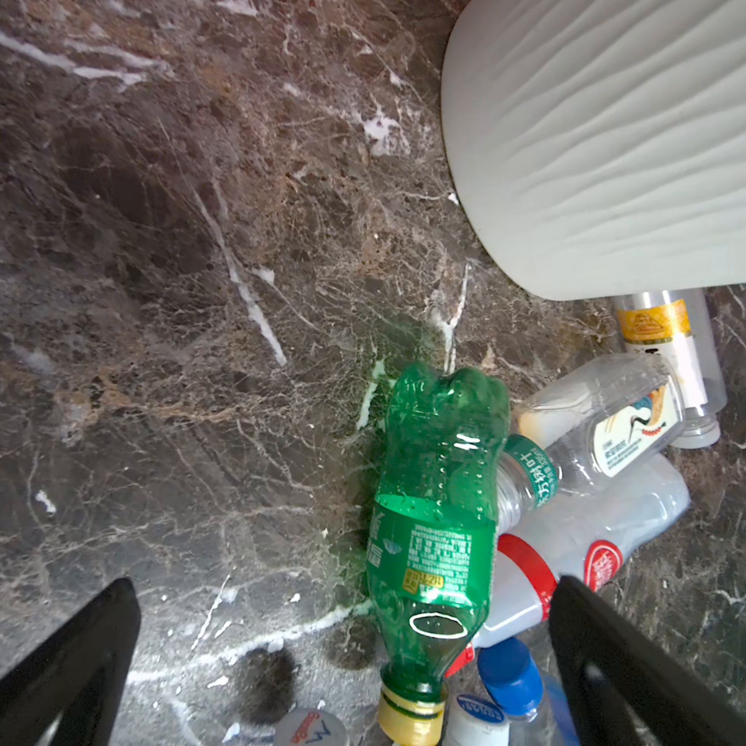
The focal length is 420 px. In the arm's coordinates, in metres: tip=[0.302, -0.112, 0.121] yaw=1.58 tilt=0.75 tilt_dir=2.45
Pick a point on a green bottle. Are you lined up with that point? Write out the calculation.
Green bottle: at (433, 526)
Where the gripper would land, going straight down: (208, 501)
Offset right in the picture ~ 0.083 m
Offset up in the picture ~ -0.010 m
Picture right, in the arm's axes = (cos(yaw), sin(yaw)) = (cos(1.58), sin(1.58)) = (-0.009, 1.000)
Picture up, in the arm's axes = (-sin(yaw), cos(yaw)) = (-1.000, -0.009)
Move = offset right * picture right + offset up * picture up = 0.083 * (-0.009, 1.000) + (-0.010) * (-1.000, -0.009) = (0.009, 0.083) m
Goal = tip + move = (0.302, -0.112) + (0.009, 0.083) = (0.311, -0.029) m
Distance to move = sqrt(0.009**2 + 0.083**2) = 0.083 m
Lined up (within 0.02 m)? 0.083 >= 0.02, so no
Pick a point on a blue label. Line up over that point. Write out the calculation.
Blue label: at (474, 705)
Where the gripper would land, going straight down: (208, 501)
Offset right in the picture ~ 0.133 m
Offset up in the picture ~ -0.109 m
Picture right, in the arm's axes = (cos(yaw), sin(yaw)) = (cos(1.58), sin(1.58)) = (-0.009, 1.000)
Picture up, in the arm's axes = (-sin(yaw), cos(yaw)) = (-1.000, -0.009)
Move = offset right * picture right + offset up * picture up = 0.133 * (-0.009, 1.000) + (-0.109) * (-1.000, -0.009) = (0.108, 0.134) m
Goal = tip + move = (0.302, -0.112) + (0.108, 0.134) = (0.410, 0.022) m
Distance to move = sqrt(0.108**2 + 0.134**2) = 0.172 m
Lined up already (within 0.02 m)? 0.172 >= 0.02, so no
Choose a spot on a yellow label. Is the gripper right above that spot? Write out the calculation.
Yellow label: at (648, 324)
Where the gripper would land, going straight down: (208, 501)
Offset right in the picture ~ 0.333 m
Offset up in the picture ~ 0.097 m
Picture right, in the arm's axes = (cos(yaw), sin(yaw)) = (cos(1.58), sin(1.58)) = (-0.009, 1.000)
Picture up, in the arm's axes = (-sin(yaw), cos(yaw)) = (-1.000, -0.009)
Move = offset right * picture right + offset up * picture up = 0.333 * (-0.009, 1.000) + 0.097 * (-1.000, -0.009) = (-0.100, 0.332) m
Goal = tip + move = (0.302, -0.112) + (-0.100, 0.332) = (0.202, 0.220) m
Distance to move = sqrt((-0.100)**2 + 0.332**2) = 0.347 m
Lined up (within 0.02 m)? 0.347 >= 0.02, so no
